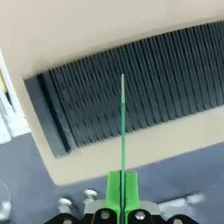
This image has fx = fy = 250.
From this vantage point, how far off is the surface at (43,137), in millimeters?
Maybe 536 millimeters.
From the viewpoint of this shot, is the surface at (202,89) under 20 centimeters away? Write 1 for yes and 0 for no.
0
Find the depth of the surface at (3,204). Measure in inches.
Approximately 65.1 inches.
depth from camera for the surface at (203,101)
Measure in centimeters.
Somewhere near 49.2 centimeters.
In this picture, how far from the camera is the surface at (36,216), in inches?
Maybe 66.6 inches.
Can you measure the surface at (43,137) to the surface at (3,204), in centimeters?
Roughly 145.7 centimeters.
